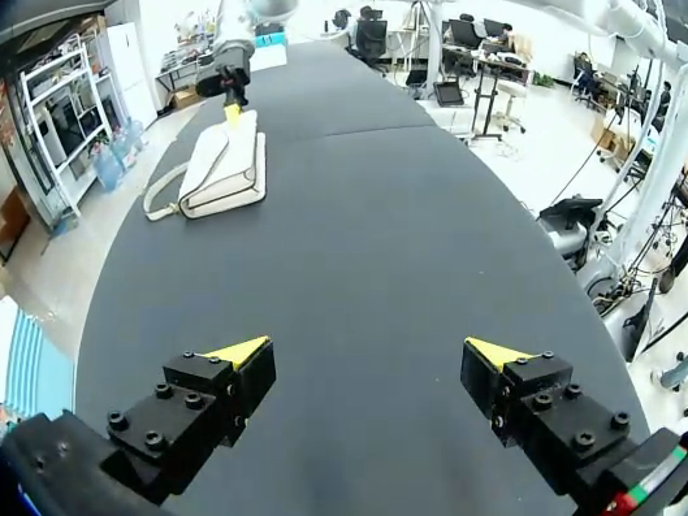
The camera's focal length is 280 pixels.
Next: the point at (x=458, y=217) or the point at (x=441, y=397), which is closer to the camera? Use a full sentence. Between the point at (x=458, y=217) and the point at (x=441, y=397), the lens is nearest to the point at (x=441, y=397).
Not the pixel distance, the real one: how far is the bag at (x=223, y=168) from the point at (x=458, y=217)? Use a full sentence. The vector from the bag at (x=223, y=168) to the point at (x=458, y=217) has a length of 0.342 m.
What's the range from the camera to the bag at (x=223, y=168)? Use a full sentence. The image puts the bag at (x=223, y=168) at a depth of 0.362 m.
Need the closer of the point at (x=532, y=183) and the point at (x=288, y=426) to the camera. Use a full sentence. The nearer to the camera, of the point at (x=532, y=183) and the point at (x=288, y=426), is the point at (x=288, y=426).
